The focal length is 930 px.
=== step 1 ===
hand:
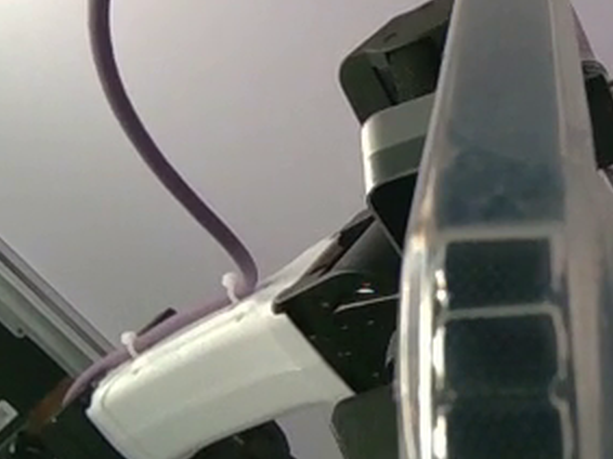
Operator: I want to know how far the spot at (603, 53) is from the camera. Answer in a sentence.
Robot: The spot at (603, 53) lies at roughly 70 centimetres from the camera.
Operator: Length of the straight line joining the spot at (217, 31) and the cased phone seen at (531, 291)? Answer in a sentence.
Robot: The spot at (217, 31) and the cased phone seen at (531, 291) are 75 centimetres apart.
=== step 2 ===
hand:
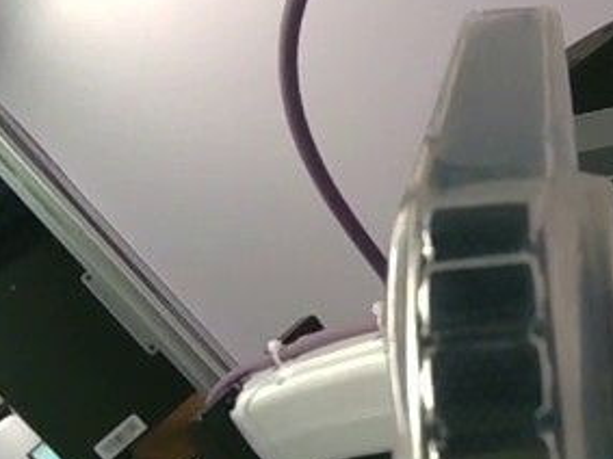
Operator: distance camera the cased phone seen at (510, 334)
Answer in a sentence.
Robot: Seen from the camera, the cased phone seen at (510, 334) lies at a depth of 5 centimetres.
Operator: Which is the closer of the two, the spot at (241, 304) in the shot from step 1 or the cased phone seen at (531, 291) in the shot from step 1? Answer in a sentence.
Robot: In the comparison between the spot at (241, 304) in the shot from step 1 and the cased phone seen at (531, 291) in the shot from step 1, the closer to the camera is the cased phone seen at (531, 291) in the shot from step 1.
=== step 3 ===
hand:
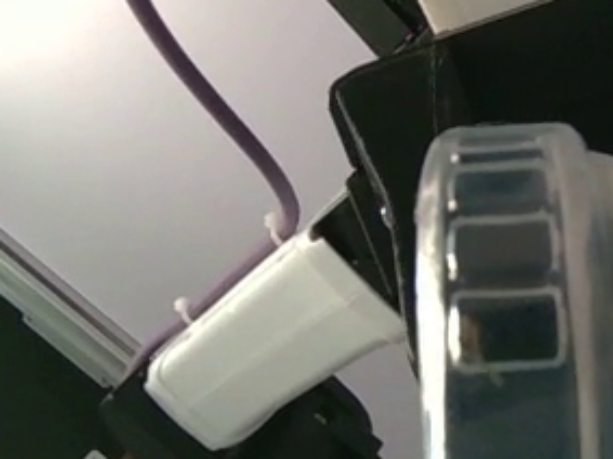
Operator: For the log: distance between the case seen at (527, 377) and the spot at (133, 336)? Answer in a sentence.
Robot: Going straight from the case seen at (527, 377) to the spot at (133, 336) covers 90 centimetres.
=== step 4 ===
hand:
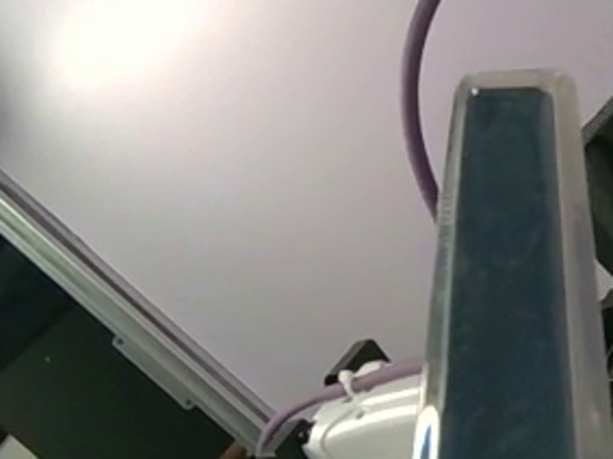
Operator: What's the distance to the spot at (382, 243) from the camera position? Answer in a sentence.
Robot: The camera is separated from the spot at (382, 243) by 85 centimetres.
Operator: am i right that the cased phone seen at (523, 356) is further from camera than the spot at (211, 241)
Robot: No.
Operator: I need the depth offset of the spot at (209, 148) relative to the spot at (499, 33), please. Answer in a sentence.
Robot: Depth-wise, the spot at (209, 148) exceeds the spot at (499, 33) by 13 centimetres.
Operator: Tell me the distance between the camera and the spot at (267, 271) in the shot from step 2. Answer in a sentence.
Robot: The camera is separated from the spot at (267, 271) in the shot from step 2 by 89 centimetres.
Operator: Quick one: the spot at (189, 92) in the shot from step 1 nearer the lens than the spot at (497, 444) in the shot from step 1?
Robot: No.
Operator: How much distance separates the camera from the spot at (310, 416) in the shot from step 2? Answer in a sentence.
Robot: The depth of the spot at (310, 416) in the shot from step 2 is 48 centimetres.
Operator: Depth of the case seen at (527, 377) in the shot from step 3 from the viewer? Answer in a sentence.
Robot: From the lens, the case seen at (527, 377) in the shot from step 3 is about 5 centimetres away.
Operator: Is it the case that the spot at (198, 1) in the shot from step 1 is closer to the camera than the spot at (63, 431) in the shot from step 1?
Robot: No.
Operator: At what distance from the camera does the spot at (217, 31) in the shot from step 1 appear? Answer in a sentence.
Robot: Seen from the camera, the spot at (217, 31) in the shot from step 1 lies at a depth of 78 centimetres.
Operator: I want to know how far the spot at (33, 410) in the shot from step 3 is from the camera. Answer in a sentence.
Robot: The estimated depth of the spot at (33, 410) in the shot from step 3 from the camera is 102 centimetres.
